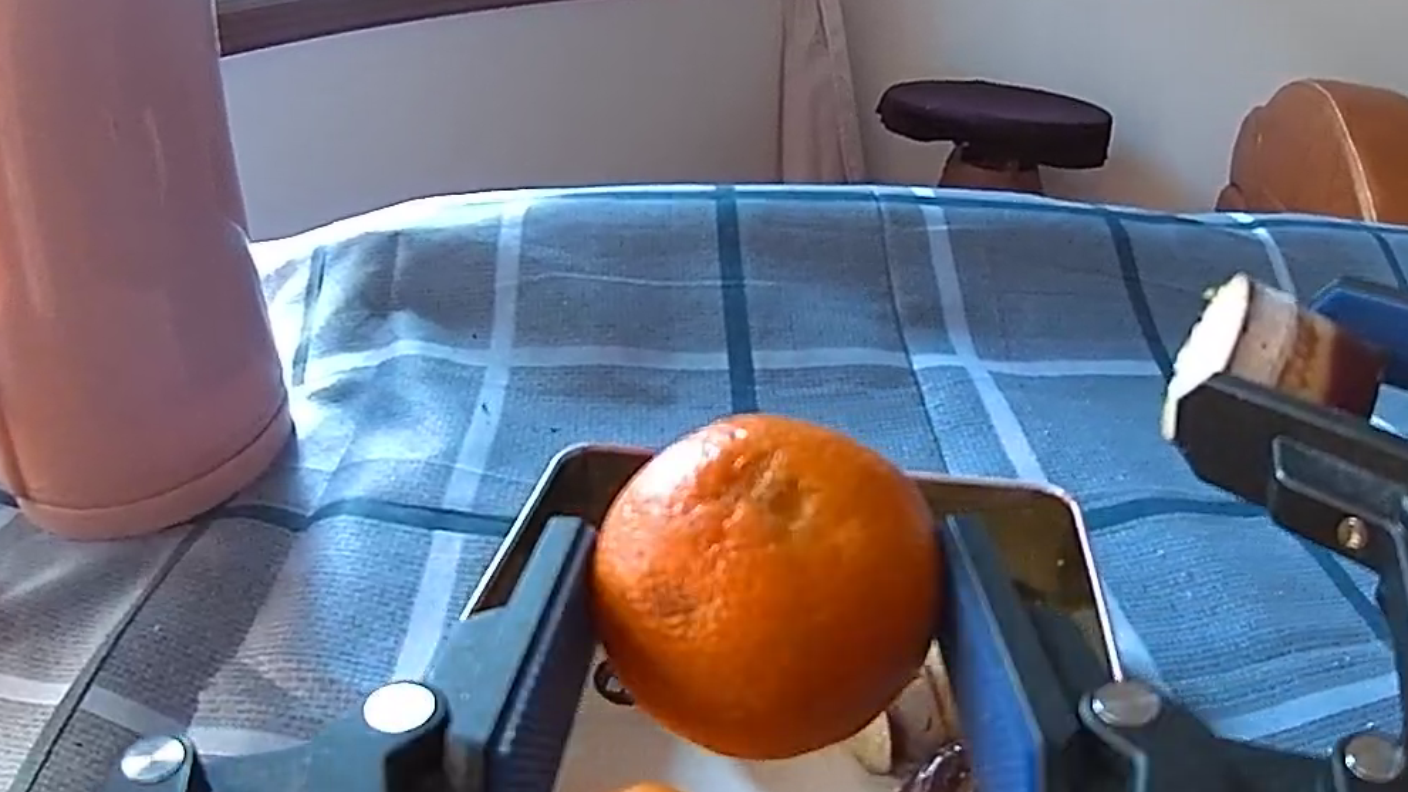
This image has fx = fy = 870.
Question: Sweeping your eyes across the image from left to right, which do you reach first, the small orange fruit near column 769, row 562 or the pink kettle?
Answer: the pink kettle

Question: Splitting the picture with one vertical line so the pink kettle and the small orange fruit near column 769, row 562 land on different sides, which side gets the pink kettle: left or right?
Answer: left

Question: Treating the picture as a map oriented with north at the top, which is further south: the small orange fruit near column 769, row 562 or the pink kettle?
Answer: the small orange fruit

Question: Towing the pink kettle and the small orange fruit near column 769, row 562 away from the lens together, is the pink kettle the trailing one?
Answer: no

Question: If a torch held at the camera lights two identical objects, which ends up lit more weakly, the small orange fruit near column 769, row 562 or the pink kettle?
Answer: the pink kettle

